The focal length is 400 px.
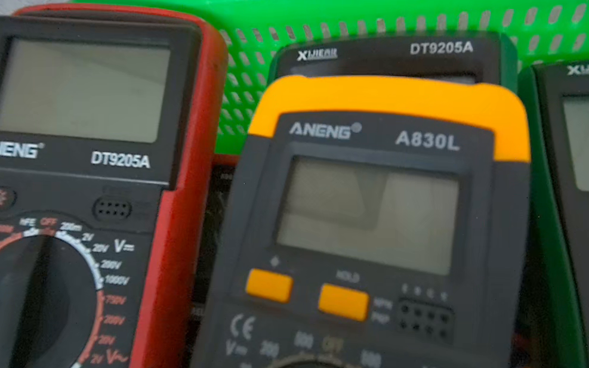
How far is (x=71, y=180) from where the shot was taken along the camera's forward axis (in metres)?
0.138

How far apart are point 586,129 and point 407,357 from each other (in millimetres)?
96

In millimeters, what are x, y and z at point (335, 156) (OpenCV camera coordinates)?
(10, -6, 96)

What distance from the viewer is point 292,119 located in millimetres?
103

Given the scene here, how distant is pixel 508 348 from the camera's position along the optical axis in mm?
72

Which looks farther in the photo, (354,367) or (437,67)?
(437,67)

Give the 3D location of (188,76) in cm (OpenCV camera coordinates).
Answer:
(-3.7, -3.6, 14.4)

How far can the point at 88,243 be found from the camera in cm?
13.2

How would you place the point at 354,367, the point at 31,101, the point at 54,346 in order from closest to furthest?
1. the point at 354,367
2. the point at 54,346
3. the point at 31,101

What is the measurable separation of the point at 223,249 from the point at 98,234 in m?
0.059

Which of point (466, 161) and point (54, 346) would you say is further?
point (54, 346)

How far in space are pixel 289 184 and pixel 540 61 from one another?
0.113 metres

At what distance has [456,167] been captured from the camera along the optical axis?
87mm

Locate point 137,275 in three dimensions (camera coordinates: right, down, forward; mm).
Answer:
(-48, 26, 127)

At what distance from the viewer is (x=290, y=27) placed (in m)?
0.158

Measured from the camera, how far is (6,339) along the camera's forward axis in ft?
0.407

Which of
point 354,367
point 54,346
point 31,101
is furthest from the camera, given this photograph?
point 31,101

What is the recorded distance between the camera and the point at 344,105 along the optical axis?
0.100 m

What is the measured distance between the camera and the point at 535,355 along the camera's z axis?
113 mm

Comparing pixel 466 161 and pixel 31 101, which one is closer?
pixel 466 161

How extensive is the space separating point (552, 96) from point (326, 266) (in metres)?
0.099

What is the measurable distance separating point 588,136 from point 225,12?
0.444 ft
